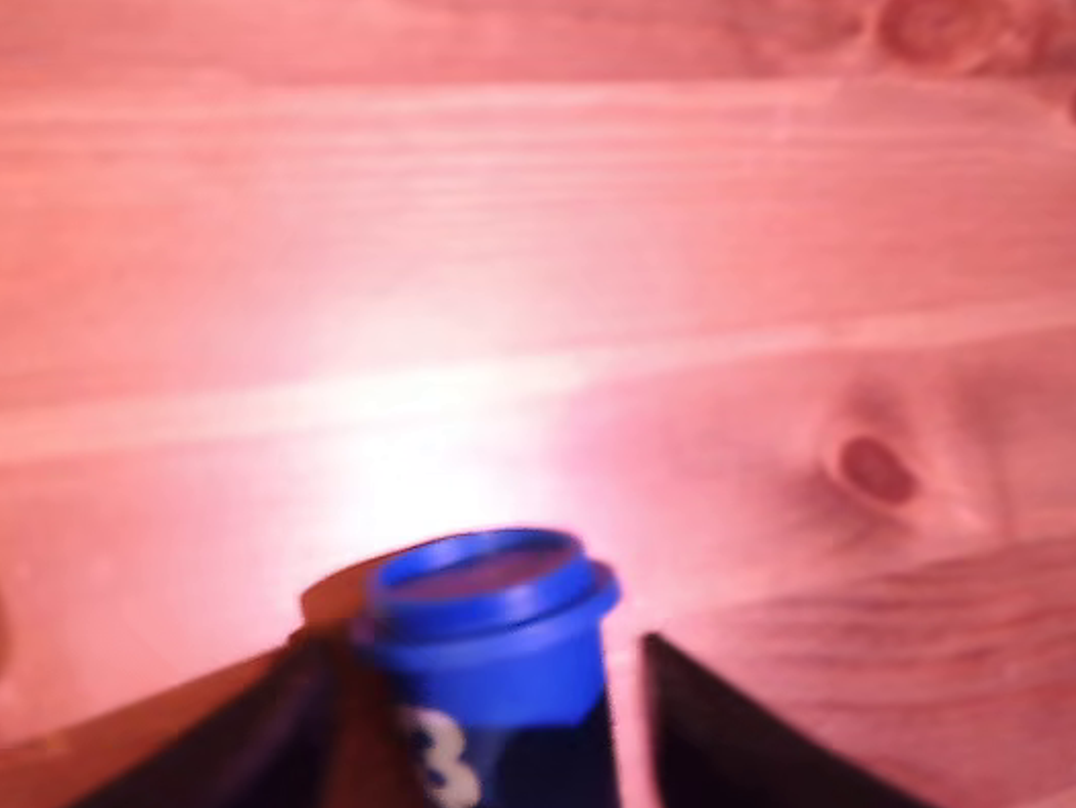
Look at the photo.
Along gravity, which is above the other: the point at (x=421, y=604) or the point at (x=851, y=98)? point at (x=421, y=604)
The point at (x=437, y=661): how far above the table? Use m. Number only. 0.030
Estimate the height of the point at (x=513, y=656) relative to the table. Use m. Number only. 0.033
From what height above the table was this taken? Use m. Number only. 0.138
